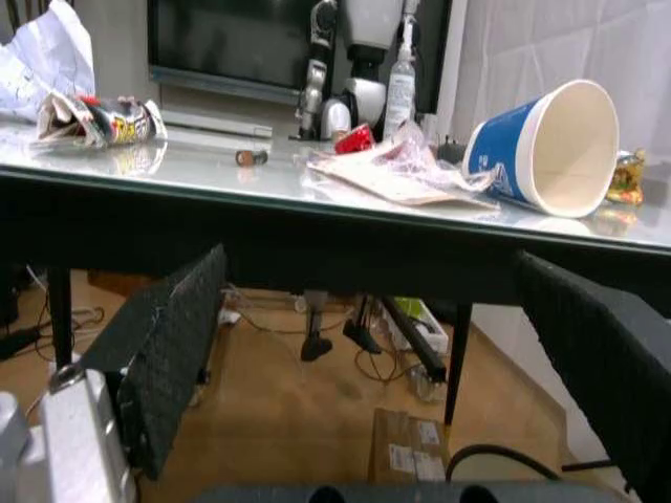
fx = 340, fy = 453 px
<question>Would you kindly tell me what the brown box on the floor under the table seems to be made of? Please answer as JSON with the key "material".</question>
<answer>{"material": "cardboard"}</answer>
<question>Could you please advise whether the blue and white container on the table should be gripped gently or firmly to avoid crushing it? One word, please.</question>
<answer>Gently</answer>
<question>Who is nearer to the camera, the surface at 243,350 or the surface at 124,337? Tell me briefly.</question>
<answer>Looks like the surface at 124,337.</answer>
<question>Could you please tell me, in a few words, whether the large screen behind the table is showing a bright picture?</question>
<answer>No, it looks dark.</answer>
<question>What's the range from the camera to the blue cup at 546,146 in cm? Tell me briefly.</question>
<answer>Somewhere near 30.3 cm.</answer>
<question>What's the z-distance of the surface at 633,43 from the camera in cm? Answer in a sentence.</question>
<answer>I'd say 121.2 cm.</answer>
